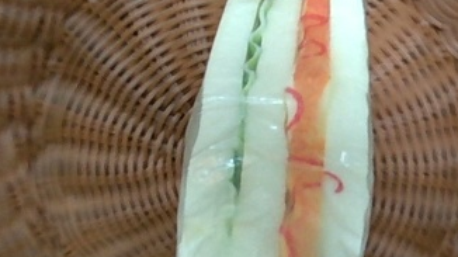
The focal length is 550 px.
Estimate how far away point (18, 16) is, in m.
0.24
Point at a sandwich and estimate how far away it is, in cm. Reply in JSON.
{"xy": [277, 186], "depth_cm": 14.3}
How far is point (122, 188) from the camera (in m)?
0.27
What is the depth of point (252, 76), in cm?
15.8
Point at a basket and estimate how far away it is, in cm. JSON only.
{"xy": [41, 129], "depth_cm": 26.4}
